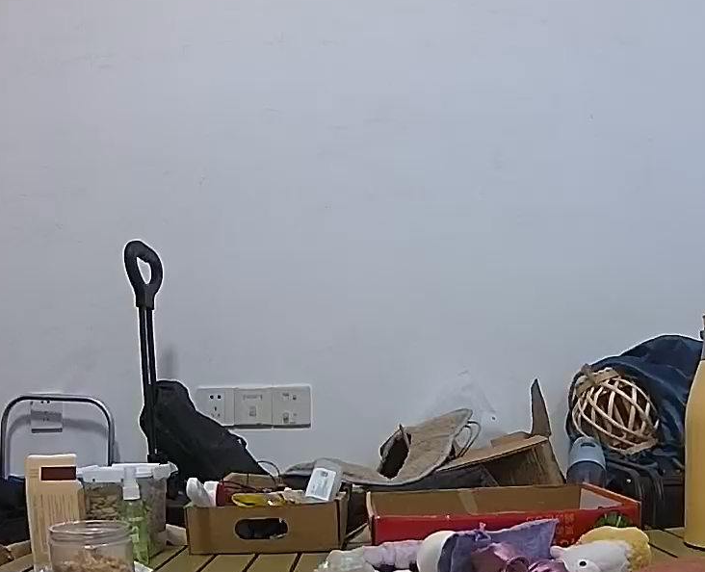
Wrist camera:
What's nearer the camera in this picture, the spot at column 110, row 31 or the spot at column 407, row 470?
the spot at column 407, row 470
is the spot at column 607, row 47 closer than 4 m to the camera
yes
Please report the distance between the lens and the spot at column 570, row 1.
1.76 m
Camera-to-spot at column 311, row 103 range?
1.71 m
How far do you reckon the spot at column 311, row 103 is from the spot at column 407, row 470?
0.96 m
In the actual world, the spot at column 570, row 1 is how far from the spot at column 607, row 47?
0.16 m
